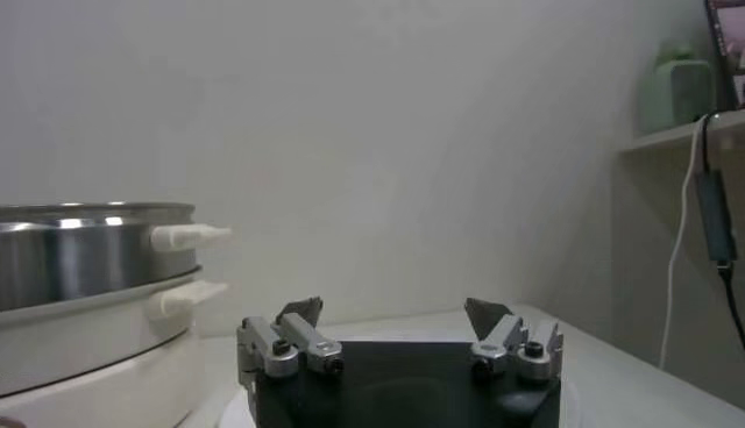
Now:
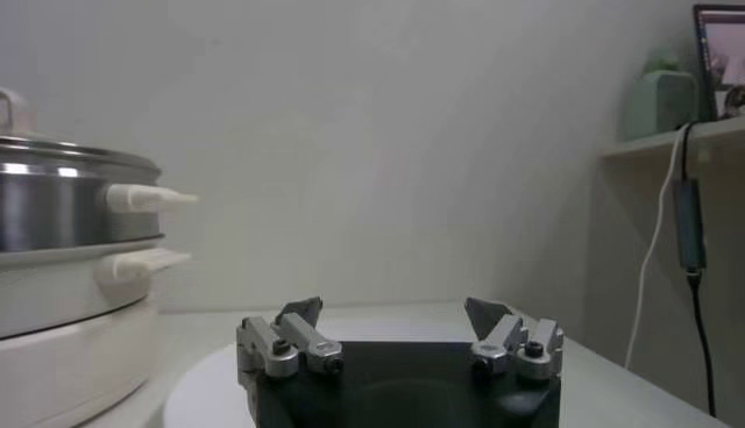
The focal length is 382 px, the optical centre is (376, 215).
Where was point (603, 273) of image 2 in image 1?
[630, 270]
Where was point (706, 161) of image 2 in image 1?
[729, 148]
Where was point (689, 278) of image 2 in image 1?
[720, 271]
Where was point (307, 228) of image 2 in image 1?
[332, 246]
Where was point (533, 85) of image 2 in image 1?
[544, 88]
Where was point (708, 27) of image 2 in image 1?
[720, 12]
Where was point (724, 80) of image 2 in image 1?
[741, 64]
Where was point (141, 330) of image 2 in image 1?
[187, 360]
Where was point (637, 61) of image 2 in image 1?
[648, 53]
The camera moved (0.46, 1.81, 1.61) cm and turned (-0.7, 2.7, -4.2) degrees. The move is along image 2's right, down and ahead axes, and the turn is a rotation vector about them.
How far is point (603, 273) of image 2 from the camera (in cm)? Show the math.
Match in image 1: (630, 270)
Lens distortion: small
With the camera's turn undone = (630, 270) rotated by (0.7, -2.7, 4.2) degrees = (600, 281)
Disparity in y = 281 - 273 = 8 px, too small to triangulate
Depth: about 79.5 cm
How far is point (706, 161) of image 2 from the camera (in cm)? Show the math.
Match in image 1: (729, 148)
Lens distortion: small
With the camera's turn undone = (729, 148) rotated by (0.7, -2.7, 4.2) degrees = (701, 170)
Disparity in y = 170 - 161 = 9 px, too small to triangulate
Depth: about 64.4 cm
